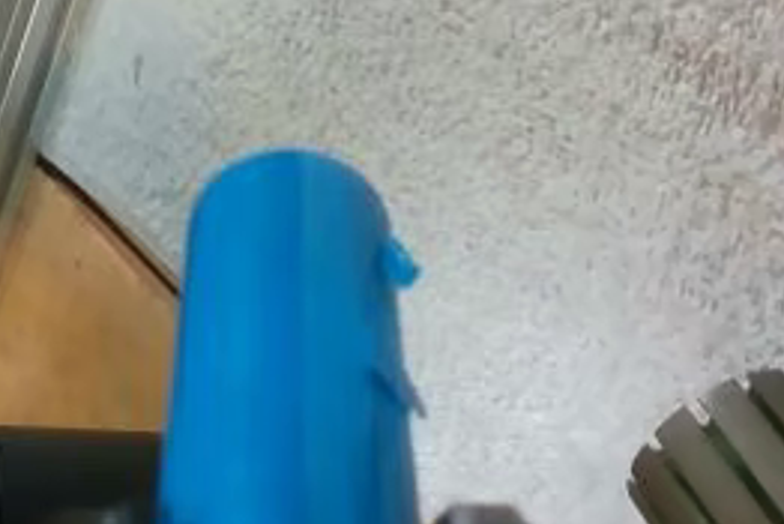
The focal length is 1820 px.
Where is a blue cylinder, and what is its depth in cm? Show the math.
Location: (288, 507)
Edge pixels: (163, 471), (411, 471)
Size in pixels = 411 - 163 = 248 px
Physical size: about 1.5 cm
Distance from the camera = focal length * physical size / size in pixels = 1820 * 1.5 / 248 = 11.0 cm
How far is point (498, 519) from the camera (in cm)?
10.3
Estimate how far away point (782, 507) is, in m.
0.312
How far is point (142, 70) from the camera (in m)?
0.579
